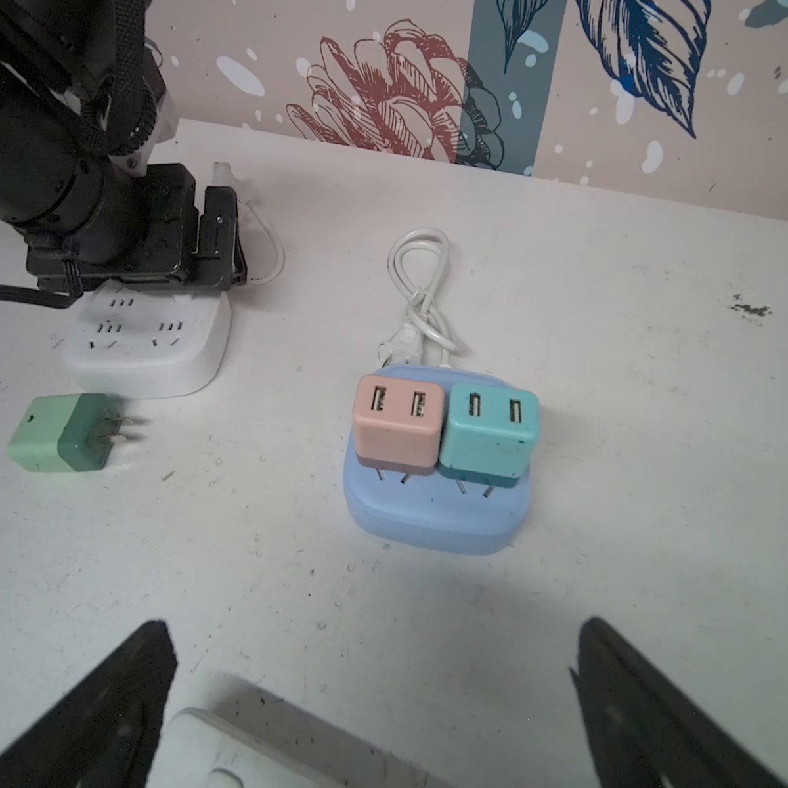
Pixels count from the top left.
Input: Holding the gripper in place, would the teal adapter located at (490,437) need a rightward shift to come in line with it? True or false?
Output: False.
Input: right or left: which way should the flat white power strip be moved, in this photo, to come into line with the gripper?
Output: Right.
Input: Which way, left or right, should the green plug be dragged across the image to reach the flat white power strip?
Output: Right.
Input: Quick one: in the image, is the green plug right of the blue socket block located at (434,519) or left of it?
Output: Left.
